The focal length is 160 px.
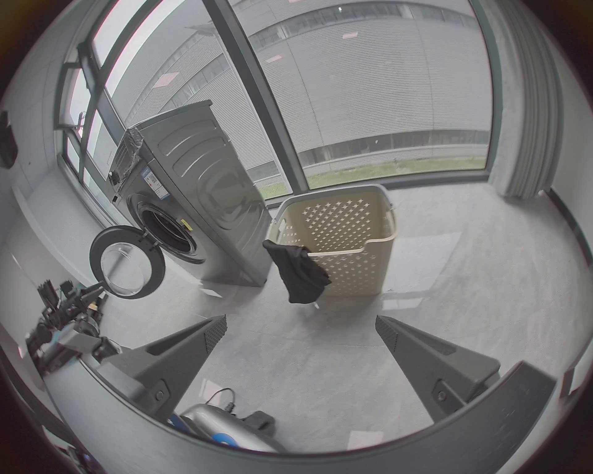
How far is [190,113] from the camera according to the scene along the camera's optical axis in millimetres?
425

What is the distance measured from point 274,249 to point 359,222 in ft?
1.206

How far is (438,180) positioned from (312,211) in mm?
979

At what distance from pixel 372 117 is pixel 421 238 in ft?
2.395

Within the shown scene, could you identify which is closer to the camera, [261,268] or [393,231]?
[393,231]

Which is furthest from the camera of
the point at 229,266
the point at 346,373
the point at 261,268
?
the point at 261,268

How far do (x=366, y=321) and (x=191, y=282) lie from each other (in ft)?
3.870

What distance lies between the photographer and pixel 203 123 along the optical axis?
1.600 ft

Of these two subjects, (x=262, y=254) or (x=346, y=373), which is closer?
(x=346, y=373)

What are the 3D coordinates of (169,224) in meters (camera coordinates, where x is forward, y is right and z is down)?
(0.740, -0.702, -0.065)

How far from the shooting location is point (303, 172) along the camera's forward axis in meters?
1.107

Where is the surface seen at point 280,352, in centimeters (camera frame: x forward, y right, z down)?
(55.3, -6.3, 46.6)

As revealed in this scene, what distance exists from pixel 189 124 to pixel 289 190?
0.846 metres

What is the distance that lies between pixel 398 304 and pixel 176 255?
111.2 centimetres

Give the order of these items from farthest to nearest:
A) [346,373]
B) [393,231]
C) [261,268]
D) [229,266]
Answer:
[261,268]
[229,266]
[346,373]
[393,231]

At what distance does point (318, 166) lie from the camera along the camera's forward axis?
3.467ft

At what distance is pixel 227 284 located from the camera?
0.897 m

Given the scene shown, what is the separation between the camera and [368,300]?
0.579 meters

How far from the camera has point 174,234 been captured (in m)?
0.757

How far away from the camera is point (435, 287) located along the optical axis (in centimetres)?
49.5

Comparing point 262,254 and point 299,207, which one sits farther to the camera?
point 262,254

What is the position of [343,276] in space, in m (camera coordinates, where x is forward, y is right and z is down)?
(0.507, 0.153, 0.132)

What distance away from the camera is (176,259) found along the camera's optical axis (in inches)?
32.52
